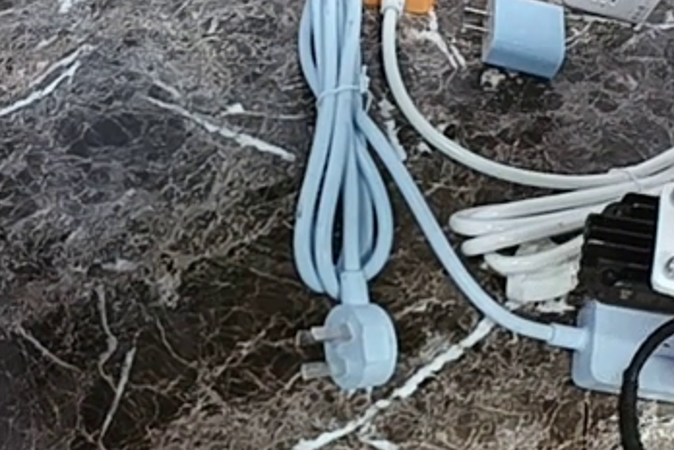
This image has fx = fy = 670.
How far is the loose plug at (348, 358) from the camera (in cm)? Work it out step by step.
Physical size ≈ 3.6 cm
Opposite edges: (348, 305), (348, 388)
Size in pixels = 388 − 305 = 83 px
Depth = focal length × physical size ÷ size in pixels = 670 × 3.6 ÷ 83 = 29.1 cm
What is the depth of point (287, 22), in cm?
36.6
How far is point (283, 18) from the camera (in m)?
0.37
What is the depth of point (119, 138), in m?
0.33
